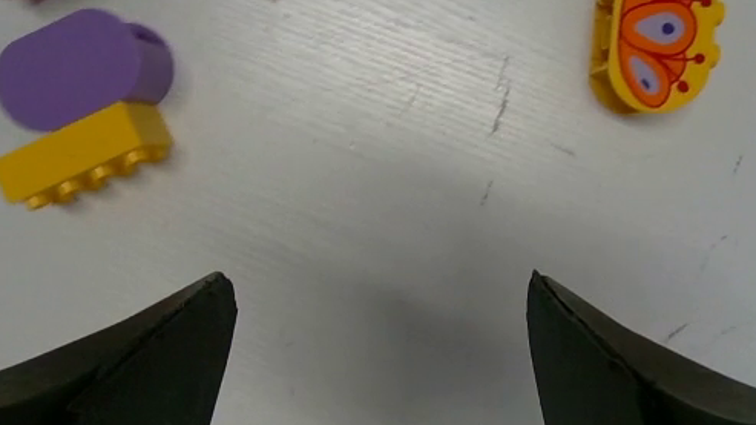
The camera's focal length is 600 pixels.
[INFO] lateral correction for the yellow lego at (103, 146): Left by 11.6 centimeters
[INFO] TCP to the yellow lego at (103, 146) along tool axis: 9.3 centimeters
